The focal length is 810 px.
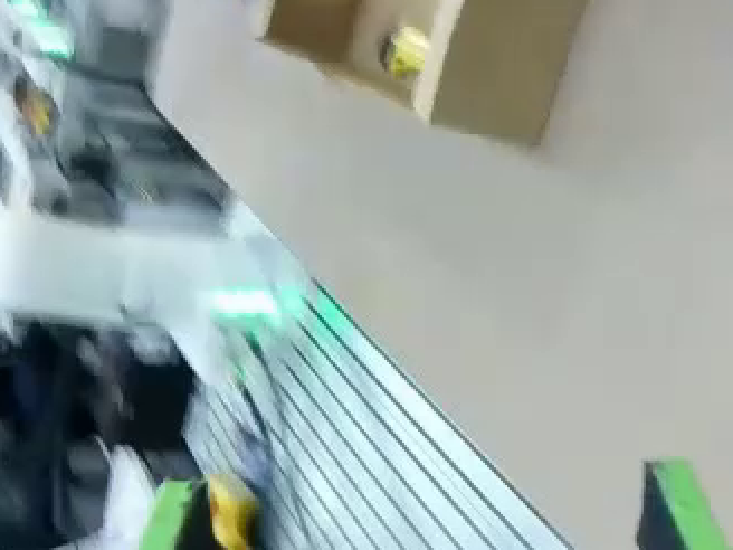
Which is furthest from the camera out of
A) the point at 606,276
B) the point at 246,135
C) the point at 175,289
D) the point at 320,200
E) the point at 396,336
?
the point at 175,289

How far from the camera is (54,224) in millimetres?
830

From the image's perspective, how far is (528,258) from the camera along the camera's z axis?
463 mm

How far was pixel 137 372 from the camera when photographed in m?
2.12

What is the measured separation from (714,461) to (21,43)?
7.379ft

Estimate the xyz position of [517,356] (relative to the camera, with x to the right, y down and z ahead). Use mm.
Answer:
(88, 48, 466)

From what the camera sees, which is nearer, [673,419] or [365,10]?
[673,419]

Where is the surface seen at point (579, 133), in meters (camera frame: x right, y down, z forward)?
(0.118, -0.078, 0.432)

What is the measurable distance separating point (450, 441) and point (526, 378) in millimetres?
283

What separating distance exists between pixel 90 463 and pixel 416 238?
2.29 m

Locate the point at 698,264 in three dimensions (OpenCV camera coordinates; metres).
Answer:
(0.158, -0.004, 0.363)

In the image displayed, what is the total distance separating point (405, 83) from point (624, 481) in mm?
320

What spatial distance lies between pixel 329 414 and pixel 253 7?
0.45m

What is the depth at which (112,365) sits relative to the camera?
86.44 inches

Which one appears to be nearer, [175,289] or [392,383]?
[392,383]

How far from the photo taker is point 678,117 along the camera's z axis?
14.80 inches

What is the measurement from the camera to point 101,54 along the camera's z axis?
2267mm

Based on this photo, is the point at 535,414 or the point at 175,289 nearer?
the point at 535,414

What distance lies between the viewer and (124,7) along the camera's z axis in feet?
7.85

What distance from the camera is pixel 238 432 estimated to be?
1.08 m

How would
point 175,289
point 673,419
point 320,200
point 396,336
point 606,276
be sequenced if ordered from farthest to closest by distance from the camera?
point 175,289 > point 320,200 > point 396,336 > point 606,276 > point 673,419

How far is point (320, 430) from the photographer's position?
2.969 feet

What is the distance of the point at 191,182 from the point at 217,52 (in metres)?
1.52
